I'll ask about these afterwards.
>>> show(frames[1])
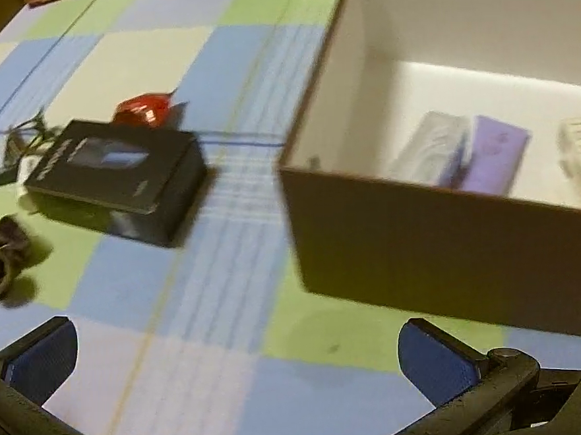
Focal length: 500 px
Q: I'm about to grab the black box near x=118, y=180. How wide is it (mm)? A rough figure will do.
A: 86
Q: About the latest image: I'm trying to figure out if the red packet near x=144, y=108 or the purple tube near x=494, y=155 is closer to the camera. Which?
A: purple tube
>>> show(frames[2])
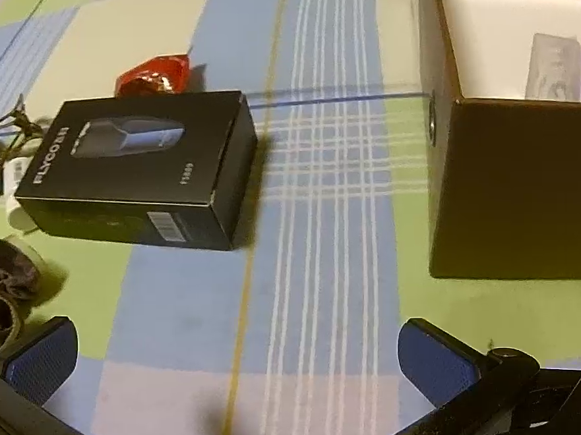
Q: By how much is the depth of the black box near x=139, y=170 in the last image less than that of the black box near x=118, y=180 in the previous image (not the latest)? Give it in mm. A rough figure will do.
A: 93
